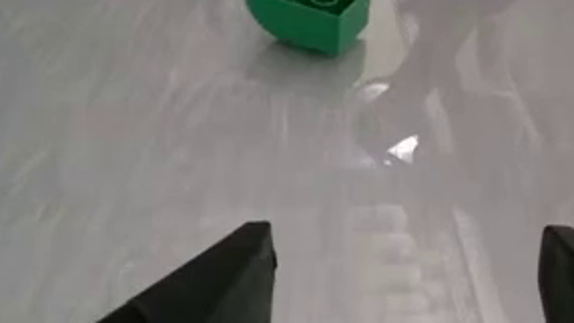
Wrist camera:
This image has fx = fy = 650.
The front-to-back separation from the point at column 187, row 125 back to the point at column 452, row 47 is 42 mm.
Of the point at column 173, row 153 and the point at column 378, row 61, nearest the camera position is the point at column 173, row 153.
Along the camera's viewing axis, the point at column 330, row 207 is 223 mm out.
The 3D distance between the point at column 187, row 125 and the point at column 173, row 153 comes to 16 mm.
